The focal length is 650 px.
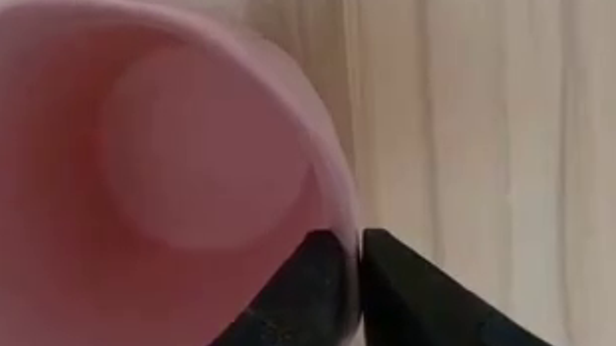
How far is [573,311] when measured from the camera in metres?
0.209

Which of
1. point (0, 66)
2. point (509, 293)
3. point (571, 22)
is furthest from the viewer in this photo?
point (509, 293)

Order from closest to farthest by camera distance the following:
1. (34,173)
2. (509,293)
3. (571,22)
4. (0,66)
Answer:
1. (0,66)
2. (34,173)
3. (571,22)
4. (509,293)

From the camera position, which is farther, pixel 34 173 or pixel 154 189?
pixel 154 189

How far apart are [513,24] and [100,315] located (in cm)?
13.8

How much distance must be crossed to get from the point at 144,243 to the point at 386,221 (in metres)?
0.075

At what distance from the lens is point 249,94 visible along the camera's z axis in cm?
19.2

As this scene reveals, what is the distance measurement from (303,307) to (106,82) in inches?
5.17

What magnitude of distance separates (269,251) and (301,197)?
0.019 metres

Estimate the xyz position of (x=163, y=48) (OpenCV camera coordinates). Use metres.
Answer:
(-0.042, -0.036, 0.189)

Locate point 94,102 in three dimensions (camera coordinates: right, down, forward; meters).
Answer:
(-0.062, -0.020, 0.186)

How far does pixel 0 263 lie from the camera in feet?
0.461

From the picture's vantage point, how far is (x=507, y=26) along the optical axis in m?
0.188

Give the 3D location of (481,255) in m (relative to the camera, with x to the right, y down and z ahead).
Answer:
(0.054, 0.026, 0.206)

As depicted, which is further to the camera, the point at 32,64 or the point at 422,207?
the point at 422,207

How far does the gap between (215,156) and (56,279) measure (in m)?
0.061

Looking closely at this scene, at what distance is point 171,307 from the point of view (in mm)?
173

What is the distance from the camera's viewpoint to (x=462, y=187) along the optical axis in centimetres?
20.1

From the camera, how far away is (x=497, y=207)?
0.663 feet

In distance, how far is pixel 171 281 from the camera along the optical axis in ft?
0.607

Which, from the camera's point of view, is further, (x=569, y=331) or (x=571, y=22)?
(x=569, y=331)

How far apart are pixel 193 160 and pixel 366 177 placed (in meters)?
0.053

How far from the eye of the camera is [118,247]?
0.187 metres
